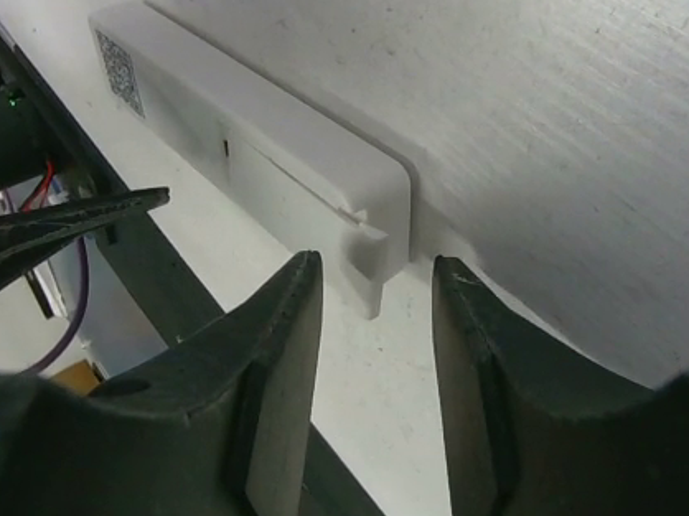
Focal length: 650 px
Would the gripper still be short of the QR sticker at <117, 60> after advancing 20 cm in the direction it points? Return JSON.

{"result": false}

Which way is the QR sticker at <117, 60>, left or right of the gripper jaws? Return JSON.

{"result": "left"}

